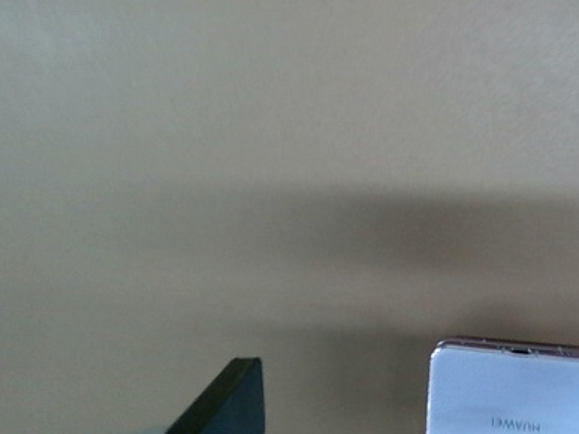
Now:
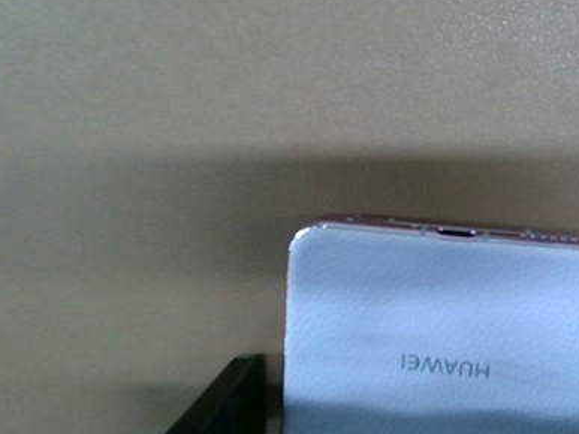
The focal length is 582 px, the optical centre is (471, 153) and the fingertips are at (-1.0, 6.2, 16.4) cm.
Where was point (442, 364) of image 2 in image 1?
[514, 424]
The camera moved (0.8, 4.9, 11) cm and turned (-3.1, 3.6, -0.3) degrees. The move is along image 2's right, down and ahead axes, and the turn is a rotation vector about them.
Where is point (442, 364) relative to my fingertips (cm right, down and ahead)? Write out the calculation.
Match in image 1: (514, 424)
Lens distortion: small
Corrected for the turn = (514, 424) rotated by (3.1, -3.6, 0.3) degrees = (475, 386)
Parallax in x = 475 - 442 = 33 px
Pixels from centre = 475 - 471 = 4 px
Depth = (focal length × move right - pixels from centre × move ahead) / parallax = (582 × 0.8 - 4 × 11) / 33 = (465.6 - 44) / 33 = 421.6 / 33 = 12.8 cm
Right of the camera = (x - centre x) × depth / focal length = (442 - 471) × 12.8 / 582 = -0.6 cm
Down from the camera = (y - centre y) × depth / focal length = (364 - 153) × 12.8 / 582 = 4.6 cm
Offset = (right, down, depth) - fingertips = (-0.6, 4.6, 12.8) - (-1.0, 6.2, 16.4) = (0.4, -1.6, -3.6) cm
Between the fingers? no
